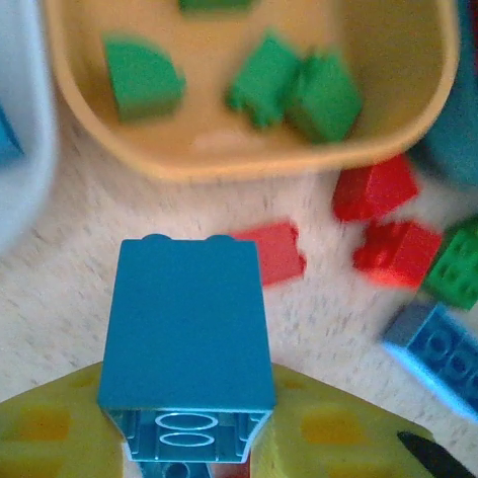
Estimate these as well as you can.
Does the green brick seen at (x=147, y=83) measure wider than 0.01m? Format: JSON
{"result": true}

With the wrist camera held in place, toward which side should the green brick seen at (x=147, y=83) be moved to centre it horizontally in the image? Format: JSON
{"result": "right"}

